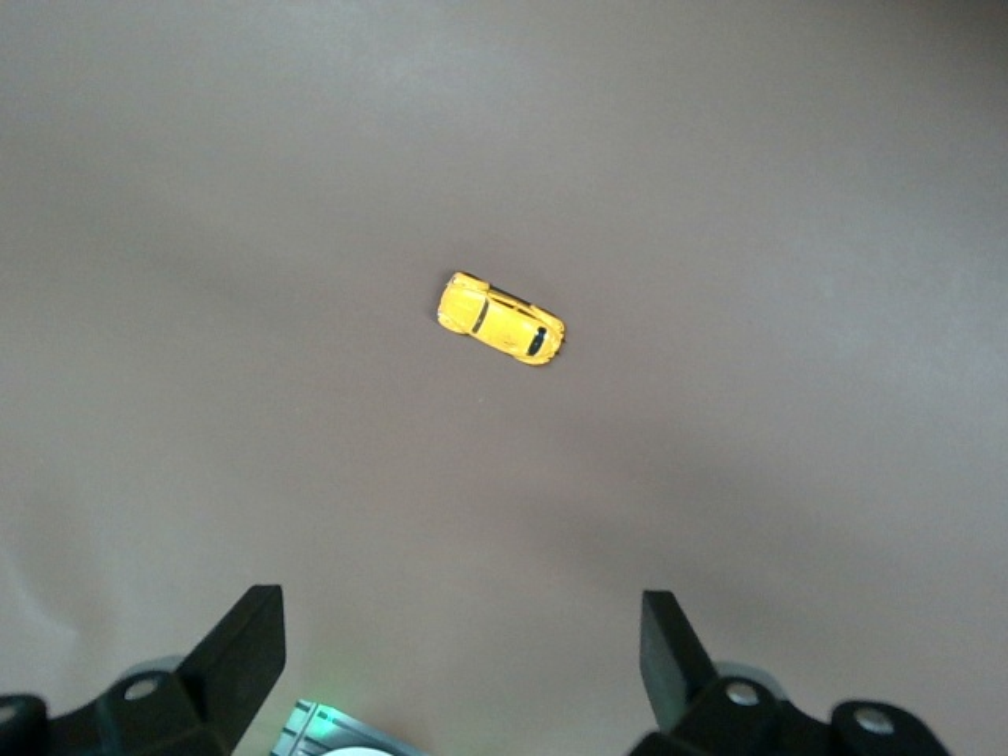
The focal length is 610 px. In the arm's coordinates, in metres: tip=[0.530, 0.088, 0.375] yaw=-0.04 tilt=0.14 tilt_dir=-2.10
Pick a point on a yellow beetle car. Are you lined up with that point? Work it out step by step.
Yellow beetle car: pixel (478, 311)
Spot straight below the gripper: (518, 354)
Gap right in the picture ~ -0.032 m
Gap up in the picture ~ 0.035 m
Picture right, in the arm's axes = (cos(yaw), sin(yaw)) = (cos(-0.04), sin(-0.04)) = (0.999, -0.040)
Picture up, in the arm's axes = (-sin(yaw), cos(yaw)) = (0.040, 0.999)
Move = gap right * picture right + gap up * picture up = -0.032 * (0.999, -0.040) + 0.035 * (0.040, 0.999) = (-0.031, 0.036) m
New position = tip + move = (0.530, 0.088) + (-0.031, 0.036) = (0.499, 0.124) m
Distance to move = sqrt((-0.031)**2 + 0.036**2) = 0.048 m
Lined up (within 0.02 m)? 0.048 >= 0.02, so no
